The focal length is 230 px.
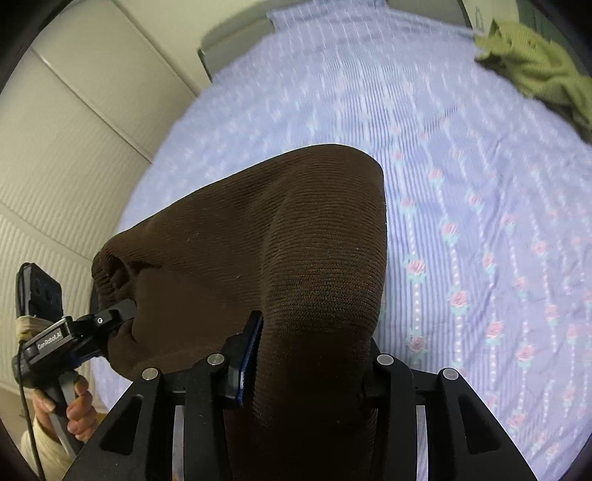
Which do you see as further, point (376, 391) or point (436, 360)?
point (436, 360)

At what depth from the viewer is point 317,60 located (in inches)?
23.24

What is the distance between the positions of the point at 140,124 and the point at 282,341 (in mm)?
1917

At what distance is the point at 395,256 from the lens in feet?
0.839

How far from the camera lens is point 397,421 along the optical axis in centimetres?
4.5

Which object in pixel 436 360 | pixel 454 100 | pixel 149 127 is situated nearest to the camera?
pixel 436 360

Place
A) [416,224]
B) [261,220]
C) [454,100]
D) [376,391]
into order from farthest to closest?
[454,100] → [416,224] → [261,220] → [376,391]

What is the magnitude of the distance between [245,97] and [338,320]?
84.9cm

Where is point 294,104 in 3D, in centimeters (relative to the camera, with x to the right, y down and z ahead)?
(-1.3, -37.1, 47.4)

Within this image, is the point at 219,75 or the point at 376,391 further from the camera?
the point at 219,75

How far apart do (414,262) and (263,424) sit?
9.26 inches

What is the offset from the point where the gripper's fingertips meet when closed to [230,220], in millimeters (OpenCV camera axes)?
(-42, -57, 1)

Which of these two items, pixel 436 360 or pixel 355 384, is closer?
pixel 355 384

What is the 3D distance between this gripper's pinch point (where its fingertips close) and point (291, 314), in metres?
0.051

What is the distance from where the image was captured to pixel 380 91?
0.375m

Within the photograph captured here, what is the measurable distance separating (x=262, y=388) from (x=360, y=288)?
53 mm

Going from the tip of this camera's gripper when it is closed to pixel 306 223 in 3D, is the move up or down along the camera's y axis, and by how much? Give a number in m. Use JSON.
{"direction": "up", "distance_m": 0.050}

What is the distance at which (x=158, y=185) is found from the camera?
2.072ft

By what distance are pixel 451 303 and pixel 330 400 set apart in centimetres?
21.3

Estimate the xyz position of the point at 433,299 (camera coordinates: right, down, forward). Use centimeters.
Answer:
(15.0, 5.0, 22.2)

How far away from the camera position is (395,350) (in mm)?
217

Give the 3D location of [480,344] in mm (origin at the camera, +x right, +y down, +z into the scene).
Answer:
(201, 100, 180)

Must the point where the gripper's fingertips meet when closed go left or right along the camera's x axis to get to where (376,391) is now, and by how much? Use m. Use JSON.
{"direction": "right", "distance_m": 0.025}

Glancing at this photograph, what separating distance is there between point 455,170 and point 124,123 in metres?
1.875

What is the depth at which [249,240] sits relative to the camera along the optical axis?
12.8 cm

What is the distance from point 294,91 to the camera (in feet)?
1.669

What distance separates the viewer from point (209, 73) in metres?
1.201
